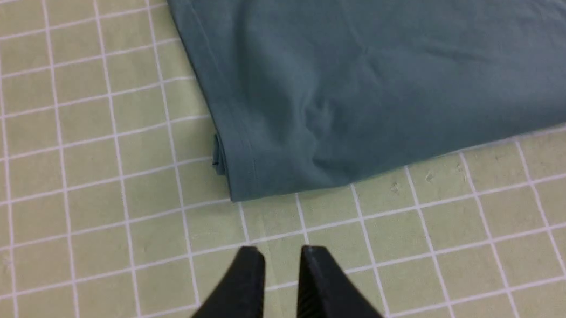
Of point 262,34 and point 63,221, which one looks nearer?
point 63,221

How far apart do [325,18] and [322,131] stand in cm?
11.4

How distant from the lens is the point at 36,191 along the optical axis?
0.419 m

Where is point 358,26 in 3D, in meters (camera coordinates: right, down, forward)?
(0.070, -0.123, 0.452)

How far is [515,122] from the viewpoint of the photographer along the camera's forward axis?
0.400 metres

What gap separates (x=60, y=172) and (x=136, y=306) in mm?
136

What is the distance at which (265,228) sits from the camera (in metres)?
0.404

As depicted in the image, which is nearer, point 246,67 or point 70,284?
point 70,284

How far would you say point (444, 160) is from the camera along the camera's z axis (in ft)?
1.372

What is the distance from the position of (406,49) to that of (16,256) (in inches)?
14.71

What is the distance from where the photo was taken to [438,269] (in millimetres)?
392

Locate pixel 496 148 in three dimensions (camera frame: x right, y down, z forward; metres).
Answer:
(0.181, -0.009, 0.421)

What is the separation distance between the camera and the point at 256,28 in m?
0.454

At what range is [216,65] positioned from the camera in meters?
0.448

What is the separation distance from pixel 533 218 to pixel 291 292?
0.676ft

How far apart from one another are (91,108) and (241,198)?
163 millimetres

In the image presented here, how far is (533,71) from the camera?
1.313ft

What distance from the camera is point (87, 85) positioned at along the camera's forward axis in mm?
449

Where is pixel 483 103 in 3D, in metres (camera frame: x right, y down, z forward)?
(0.162, -0.045, 0.397)

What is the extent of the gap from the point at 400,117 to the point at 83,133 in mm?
276

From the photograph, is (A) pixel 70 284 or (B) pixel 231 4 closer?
(A) pixel 70 284
